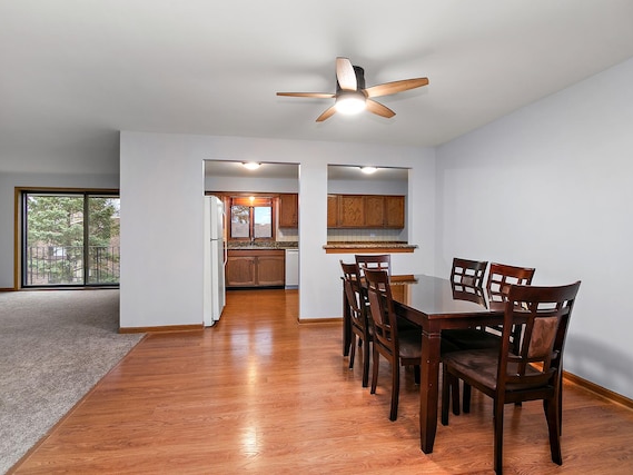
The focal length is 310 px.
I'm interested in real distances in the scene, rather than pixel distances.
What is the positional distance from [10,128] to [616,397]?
6.37m

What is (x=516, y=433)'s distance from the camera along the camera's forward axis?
1925 mm

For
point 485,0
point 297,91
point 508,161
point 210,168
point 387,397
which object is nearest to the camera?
point 485,0

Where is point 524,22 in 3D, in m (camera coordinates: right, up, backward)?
(1.21, 1.25, -1.85)

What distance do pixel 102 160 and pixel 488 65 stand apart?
222 inches

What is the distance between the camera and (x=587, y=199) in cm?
251

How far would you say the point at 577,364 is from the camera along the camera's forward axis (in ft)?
8.51

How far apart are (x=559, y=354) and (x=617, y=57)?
2.12 meters

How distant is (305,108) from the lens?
9.98 feet

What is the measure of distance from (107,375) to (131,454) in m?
1.21

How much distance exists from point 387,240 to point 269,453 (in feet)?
19.9

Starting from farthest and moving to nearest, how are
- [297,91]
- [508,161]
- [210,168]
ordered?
[210,168], [508,161], [297,91]

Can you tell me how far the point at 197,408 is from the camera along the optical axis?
212 cm

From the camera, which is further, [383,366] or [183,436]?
[383,366]

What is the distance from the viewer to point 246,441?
1.80m

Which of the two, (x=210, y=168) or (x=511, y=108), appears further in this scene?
(x=210, y=168)

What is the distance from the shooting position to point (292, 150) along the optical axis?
409 cm

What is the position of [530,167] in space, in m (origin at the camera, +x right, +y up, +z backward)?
(2.01, 0.66, -3.01)

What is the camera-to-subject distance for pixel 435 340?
5.60ft

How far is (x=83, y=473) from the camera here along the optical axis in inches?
60.3

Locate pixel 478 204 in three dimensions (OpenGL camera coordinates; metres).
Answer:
(1.88, 0.39, -3.68)

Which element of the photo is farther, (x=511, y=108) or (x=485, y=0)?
(x=511, y=108)

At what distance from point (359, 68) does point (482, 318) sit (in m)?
1.85
